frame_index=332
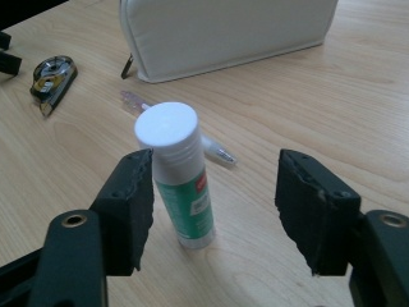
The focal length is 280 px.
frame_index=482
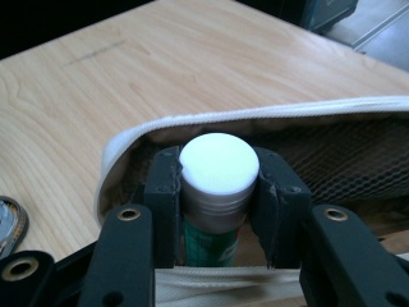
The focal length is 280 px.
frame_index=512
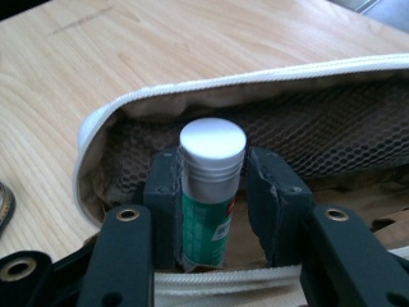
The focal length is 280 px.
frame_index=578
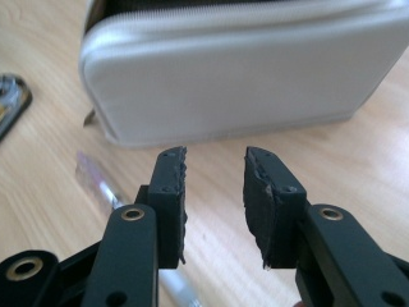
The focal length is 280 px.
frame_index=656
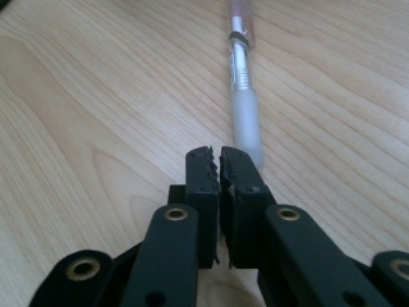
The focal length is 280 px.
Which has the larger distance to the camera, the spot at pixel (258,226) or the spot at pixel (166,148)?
The spot at pixel (166,148).

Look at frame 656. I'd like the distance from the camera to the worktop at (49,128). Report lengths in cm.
13.4 cm.

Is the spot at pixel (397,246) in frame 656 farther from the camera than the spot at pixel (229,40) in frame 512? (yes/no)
No.

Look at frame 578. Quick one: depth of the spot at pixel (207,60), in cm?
15.1 cm.

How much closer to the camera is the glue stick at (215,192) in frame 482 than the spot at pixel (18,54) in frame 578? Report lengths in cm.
21.4 cm.

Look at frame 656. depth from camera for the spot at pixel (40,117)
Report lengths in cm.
13.8 cm.

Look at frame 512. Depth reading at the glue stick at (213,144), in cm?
9.6 cm.

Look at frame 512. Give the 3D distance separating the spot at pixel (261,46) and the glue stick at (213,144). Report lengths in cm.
24.1 cm.

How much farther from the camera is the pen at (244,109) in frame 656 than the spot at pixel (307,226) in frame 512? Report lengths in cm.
5.6 cm.

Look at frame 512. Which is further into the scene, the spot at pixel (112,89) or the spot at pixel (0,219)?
The spot at pixel (112,89).

